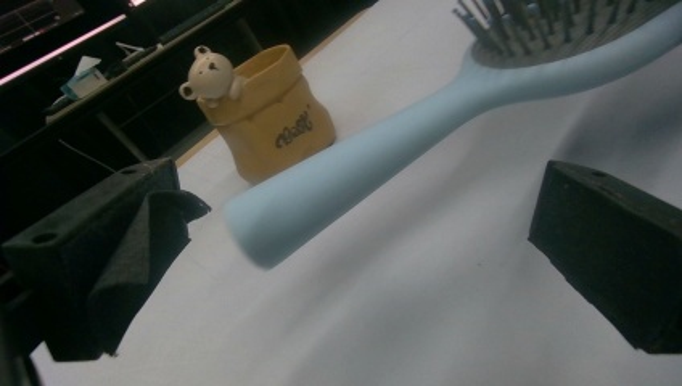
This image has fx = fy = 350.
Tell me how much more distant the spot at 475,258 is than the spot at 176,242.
approx. 141 millimeters
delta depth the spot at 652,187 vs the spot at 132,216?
approx. 137 millimeters
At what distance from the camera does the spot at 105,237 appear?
approx. 65 millimeters
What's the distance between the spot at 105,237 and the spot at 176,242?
approx. 23 millimeters
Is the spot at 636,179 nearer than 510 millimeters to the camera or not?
yes
